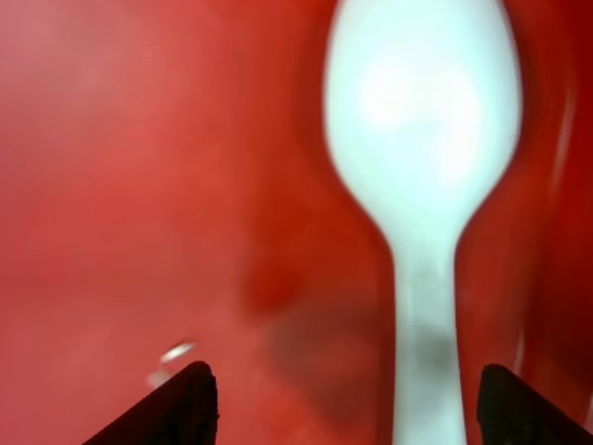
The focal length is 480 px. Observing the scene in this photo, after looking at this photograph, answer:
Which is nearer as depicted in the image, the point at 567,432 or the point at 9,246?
the point at 567,432

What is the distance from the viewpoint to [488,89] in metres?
0.08

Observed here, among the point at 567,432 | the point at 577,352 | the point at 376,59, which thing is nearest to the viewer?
the point at 567,432

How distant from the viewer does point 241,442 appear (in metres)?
0.13

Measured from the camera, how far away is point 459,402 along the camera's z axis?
0.10 metres

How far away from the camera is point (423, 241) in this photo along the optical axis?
9.3cm

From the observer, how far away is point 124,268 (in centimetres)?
11.3

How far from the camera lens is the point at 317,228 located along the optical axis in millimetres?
102

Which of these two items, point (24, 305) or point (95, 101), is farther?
point (24, 305)

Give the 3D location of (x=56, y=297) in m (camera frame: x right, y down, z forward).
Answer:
(-0.056, 0.018, 0.119)

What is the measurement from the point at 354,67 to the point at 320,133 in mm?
16

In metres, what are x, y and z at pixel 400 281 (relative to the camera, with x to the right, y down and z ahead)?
(0.022, 0.012, 0.099)

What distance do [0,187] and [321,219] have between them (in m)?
0.07

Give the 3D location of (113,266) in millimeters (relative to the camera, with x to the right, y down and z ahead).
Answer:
(-41, 10, 113)

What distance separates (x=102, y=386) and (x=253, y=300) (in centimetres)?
4.8

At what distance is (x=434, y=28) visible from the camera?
7.9 cm

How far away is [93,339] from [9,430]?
0.04 m

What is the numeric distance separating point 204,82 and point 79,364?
78mm

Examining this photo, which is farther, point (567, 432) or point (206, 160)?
point (206, 160)

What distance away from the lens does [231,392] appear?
12.1 cm

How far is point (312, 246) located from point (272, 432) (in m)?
0.05

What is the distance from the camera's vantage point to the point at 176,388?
82 mm

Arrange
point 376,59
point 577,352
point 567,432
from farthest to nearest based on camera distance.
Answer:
point 577,352 → point 376,59 → point 567,432
